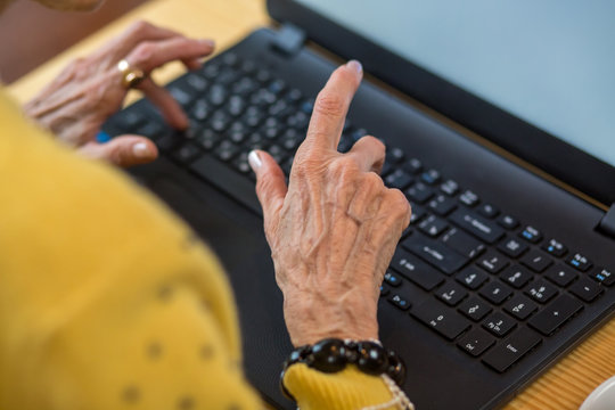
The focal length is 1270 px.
1. Please work out how wide the black bead at (327, 355) is. Answer in a sentence.
The real width of the black bead at (327, 355) is roughly 0.022 meters.
2. Determine the length of the black beaded bracelet at (346, 355). Answer in a sentence.
From one end to the other, the black beaded bracelet at (346, 355) is roughly 0.063 meters.
3. In this picture, how far from the camera is the black beaded bracelet at (346, 355)? Answer in a sentence.
From the lens, the black beaded bracelet at (346, 355) is about 0.699 meters away.
4. Before I go further, how long is the keyboard key at (441, 319)? Answer in a sentence.
The span of the keyboard key at (441, 319) along its longest direction is 0.033 meters.
5. What depth does the camera see the black bead at (327, 355) at? Answer in a sentence.
The z-distance from the camera to the black bead at (327, 355) is 0.697 meters.
6. Depth reading at the spacebar key at (227, 181)? Answer in a sentence.
From where the picture was taken, the spacebar key at (227, 181) is about 0.890 meters away.
7. I want to know how far the black beaded bracelet at (346, 355) is from the black laptop keyboard at (441, 234). Answer in a sentence.
The segment joining the black beaded bracelet at (346, 355) and the black laptop keyboard at (441, 234) has a length of 0.159 meters.
